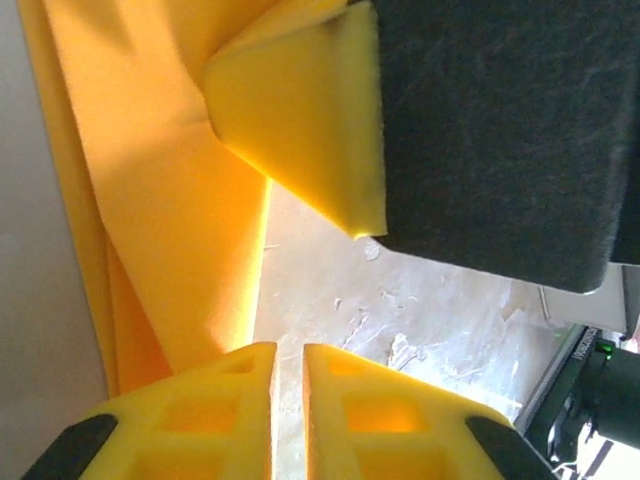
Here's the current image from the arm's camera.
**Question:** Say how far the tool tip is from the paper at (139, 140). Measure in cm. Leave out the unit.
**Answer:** 5.2

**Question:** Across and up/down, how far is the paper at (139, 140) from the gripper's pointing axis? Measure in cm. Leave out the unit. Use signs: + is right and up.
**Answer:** [-2.7, 4.3]

